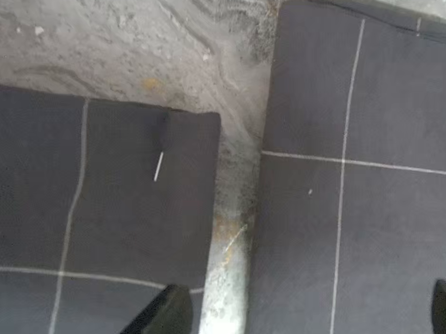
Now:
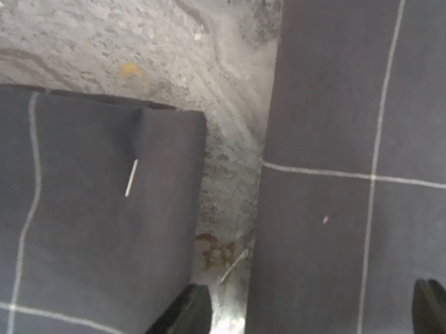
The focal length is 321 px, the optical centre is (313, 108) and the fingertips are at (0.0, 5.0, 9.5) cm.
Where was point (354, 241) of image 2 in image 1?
[331, 209]
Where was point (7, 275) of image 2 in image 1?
[56, 247]
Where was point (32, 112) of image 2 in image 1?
[85, 114]
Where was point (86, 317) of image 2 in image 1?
[126, 276]
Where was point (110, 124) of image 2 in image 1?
[145, 124]
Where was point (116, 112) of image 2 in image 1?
[150, 114]
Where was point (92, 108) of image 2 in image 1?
[131, 111]
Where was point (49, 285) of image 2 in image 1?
[94, 252]
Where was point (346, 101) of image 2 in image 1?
[320, 106]
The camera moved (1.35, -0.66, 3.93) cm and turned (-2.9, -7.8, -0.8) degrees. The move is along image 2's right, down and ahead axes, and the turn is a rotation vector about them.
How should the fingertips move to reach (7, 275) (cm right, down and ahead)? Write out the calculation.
In image 1: (56, 247)
Lens distortion: small
Corrected for the turn = (56, 247) rotated by (2.9, 7.8, 0.8) degrees = (123, 214)
Parallax in x = 123 - 7 = 116 px
Pixels from centre = 123 - 313 = -190 px
Depth = (focal length * move right - pixels from centre * move ahead) / parallax = (321 * 1.35 - (-190) * 3.93) / 116 = (433.35 - (-746.7)) / 116 = 1180.05 / 116 = 10.2 cm
Right of the camera ~ -9.8 cm
Down from the camera ~ 5.0 cm
From the fingertips = (right, down, depth) - fingertips = (-9.8, 5.0, 10.2) - (0.0, 5.0, 9.5) = (-9.8, 0.0, 0.7) cm
Is that point where the fingertips would close? no
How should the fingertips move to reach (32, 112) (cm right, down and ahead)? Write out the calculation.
In image 1: (85, 114)
Lens distortion: small
Corrected for the turn = (85, 114) rotated by (2.9, 7.8, 0.8) degrees = (145, 95)
Parallax in x = 145 - 32 = 113 px
Pixels from centre = 145 - 313 = -168 px
Depth = (focal length * move right - pixels from centre * move ahead) / parallax = (321 * 1.35 - (-168) * 3.93) / 113 = (433.35 - (-660.24)) / 113 = 1093.59 / 113 = 9.7 cm
Right of the camera = (x - centre x) * depth / focal length = (32 - 313) * 9.7 / 321 = -8.5 cm
Down from the camera = (y - centre y) * depth / focal length = (112 - 108) * 9.7 / 321 = 0.1 cm
From the fingertips = (right, down, depth) - fingertips = (-8.5, 0.1, 9.7) - (0.0, 5.0, 9.5) = (-8.5, -4.9, 0.2) cm
Is that point where the fingertips would close? no
